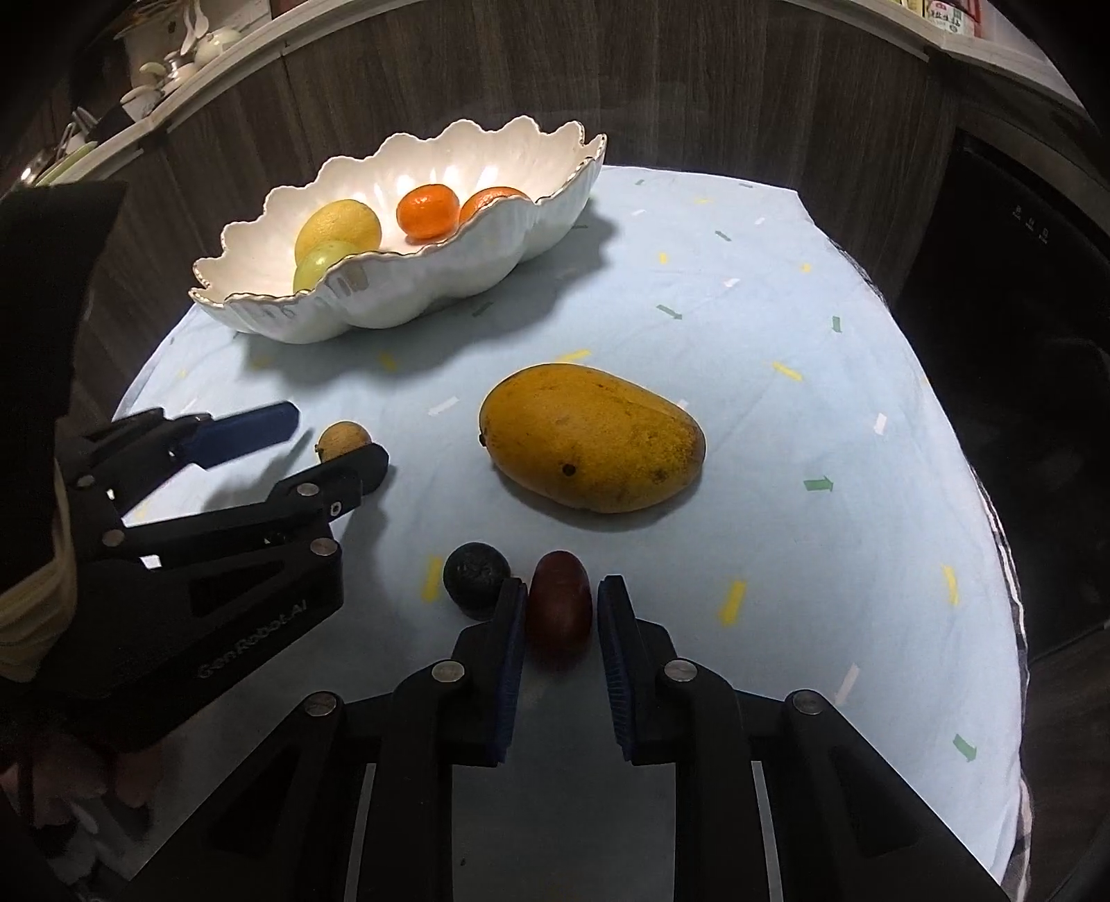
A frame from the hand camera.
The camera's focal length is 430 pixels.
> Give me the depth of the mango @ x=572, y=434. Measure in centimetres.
about 12.4 centimeters
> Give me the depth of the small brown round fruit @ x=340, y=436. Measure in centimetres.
about 14.9 centimeters
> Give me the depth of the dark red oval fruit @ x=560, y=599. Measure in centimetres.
about 11.1 centimeters
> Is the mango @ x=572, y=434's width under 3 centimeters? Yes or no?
no
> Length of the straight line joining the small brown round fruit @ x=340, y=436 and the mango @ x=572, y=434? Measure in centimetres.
about 9.1 centimeters
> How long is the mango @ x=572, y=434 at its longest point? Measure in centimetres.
about 7.2 centimeters
